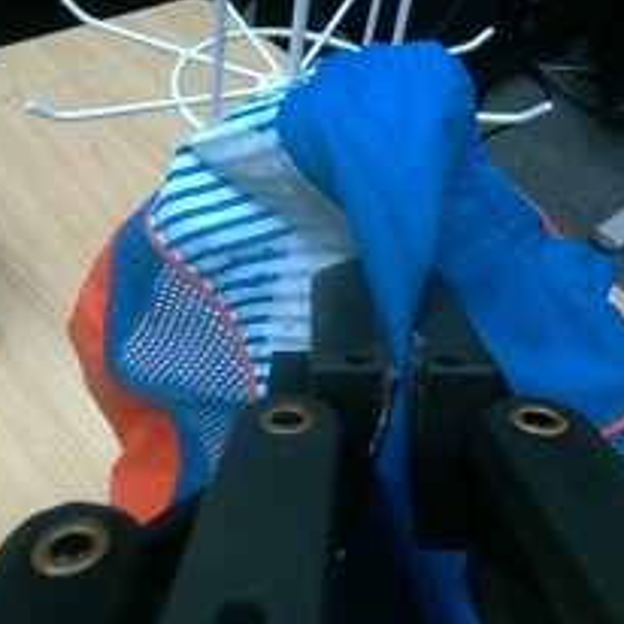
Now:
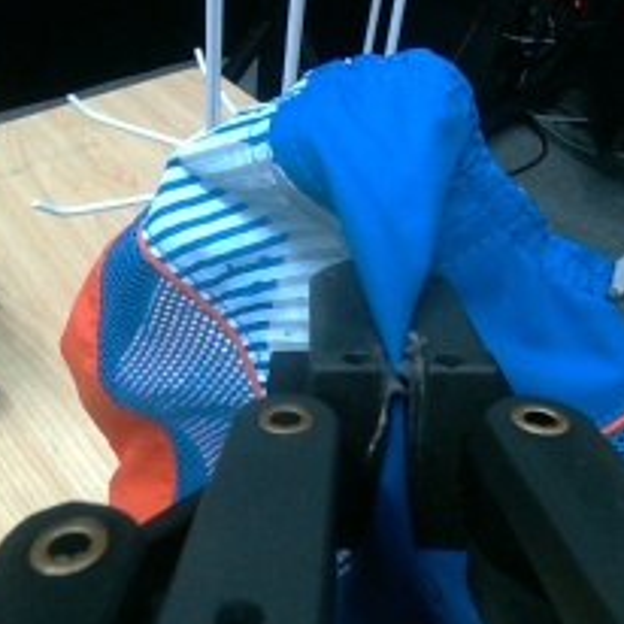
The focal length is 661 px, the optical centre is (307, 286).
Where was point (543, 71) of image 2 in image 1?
[549, 17]
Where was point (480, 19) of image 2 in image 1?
out of view
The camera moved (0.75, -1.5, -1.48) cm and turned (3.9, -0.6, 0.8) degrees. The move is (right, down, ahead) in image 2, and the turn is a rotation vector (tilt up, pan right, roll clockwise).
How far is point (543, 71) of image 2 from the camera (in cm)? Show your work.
Same point in image 1: (549, 17)
Lens distortion: small
With the camera's turn undone = (549, 17) rotated by (-3.9, 0.6, -0.8) degrees = (547, 64)
Parallax in y = 64 - 71 = -7 px, too small to triangulate
Depth by eye ≈ 190.3 cm
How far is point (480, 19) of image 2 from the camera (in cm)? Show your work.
Same point in image 1: out of view, so can't triangulate
Depth by eye ≈ 161.7 cm
